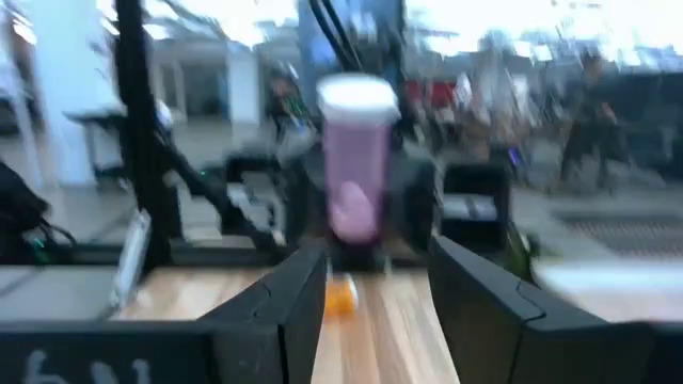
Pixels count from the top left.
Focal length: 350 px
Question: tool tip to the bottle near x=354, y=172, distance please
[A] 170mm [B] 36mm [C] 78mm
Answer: B

